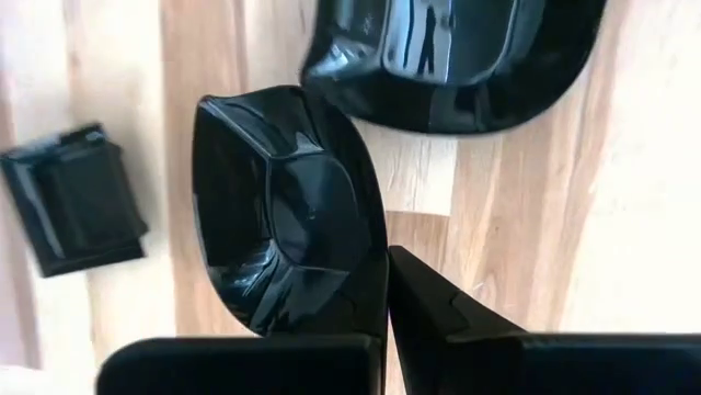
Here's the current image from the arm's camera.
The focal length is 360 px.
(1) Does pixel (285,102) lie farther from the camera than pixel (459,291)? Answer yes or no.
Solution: yes
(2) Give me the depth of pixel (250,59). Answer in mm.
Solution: 154
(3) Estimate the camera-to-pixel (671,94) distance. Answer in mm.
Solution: 131
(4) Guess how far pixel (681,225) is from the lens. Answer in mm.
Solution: 139
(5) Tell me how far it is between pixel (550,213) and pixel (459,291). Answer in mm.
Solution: 94
